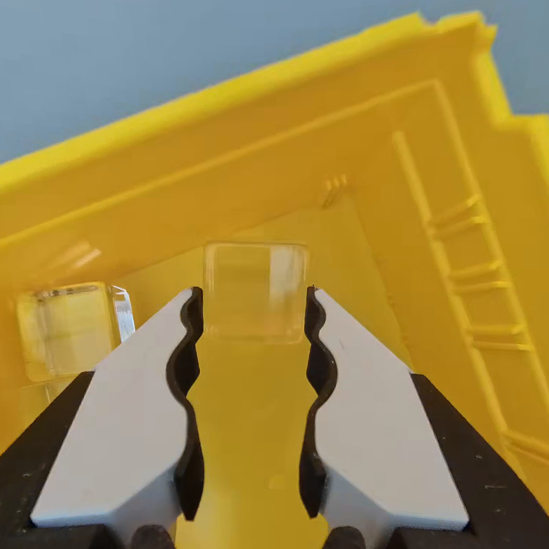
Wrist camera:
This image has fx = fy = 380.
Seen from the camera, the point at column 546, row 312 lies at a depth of 122 millimetres.
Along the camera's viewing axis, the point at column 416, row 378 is 92 millimetres out.
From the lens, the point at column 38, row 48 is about 206 millimetres away.
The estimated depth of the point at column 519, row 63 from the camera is 233 millimetres.
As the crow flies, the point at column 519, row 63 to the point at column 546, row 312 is 171 millimetres.
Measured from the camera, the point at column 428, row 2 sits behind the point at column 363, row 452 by 161 millimetres.
